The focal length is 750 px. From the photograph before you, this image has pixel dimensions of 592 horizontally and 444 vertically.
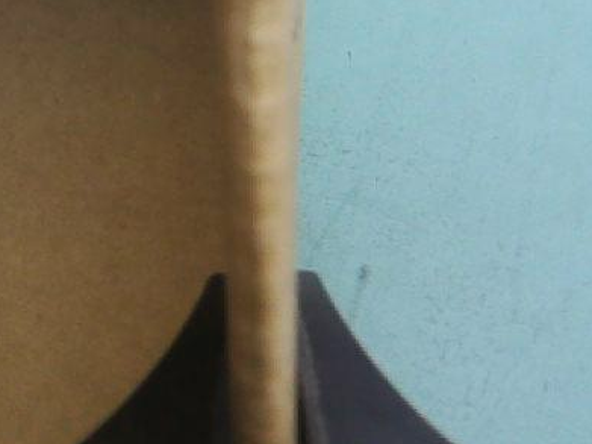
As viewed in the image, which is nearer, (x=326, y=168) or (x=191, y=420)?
(x=191, y=420)

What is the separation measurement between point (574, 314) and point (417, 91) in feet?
0.52

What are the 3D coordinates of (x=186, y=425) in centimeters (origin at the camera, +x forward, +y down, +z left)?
(7.9, 2.0, 1.1)

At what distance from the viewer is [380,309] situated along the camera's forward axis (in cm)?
44.1

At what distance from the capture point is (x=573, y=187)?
0.46 m

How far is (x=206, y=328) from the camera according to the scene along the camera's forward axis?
10.0 centimetres

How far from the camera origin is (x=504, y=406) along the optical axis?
1.404ft

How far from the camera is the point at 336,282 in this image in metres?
0.45

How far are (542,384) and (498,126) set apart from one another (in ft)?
0.50

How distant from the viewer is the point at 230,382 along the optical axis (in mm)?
88

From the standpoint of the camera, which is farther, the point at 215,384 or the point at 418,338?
the point at 418,338

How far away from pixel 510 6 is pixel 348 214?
18.3cm

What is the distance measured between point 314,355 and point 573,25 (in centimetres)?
46.1

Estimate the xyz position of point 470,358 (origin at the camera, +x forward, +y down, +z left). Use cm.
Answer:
(43.4, 7.4, -9.6)

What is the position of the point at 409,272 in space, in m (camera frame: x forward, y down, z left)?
(0.447, 0.028, -0.066)

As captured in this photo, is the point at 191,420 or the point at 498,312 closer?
the point at 191,420

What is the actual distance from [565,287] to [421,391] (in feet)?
0.34

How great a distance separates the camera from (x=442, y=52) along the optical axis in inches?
19.18

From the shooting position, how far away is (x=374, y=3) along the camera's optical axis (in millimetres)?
497

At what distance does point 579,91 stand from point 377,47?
0.13 meters

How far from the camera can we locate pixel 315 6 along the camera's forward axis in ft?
1.63
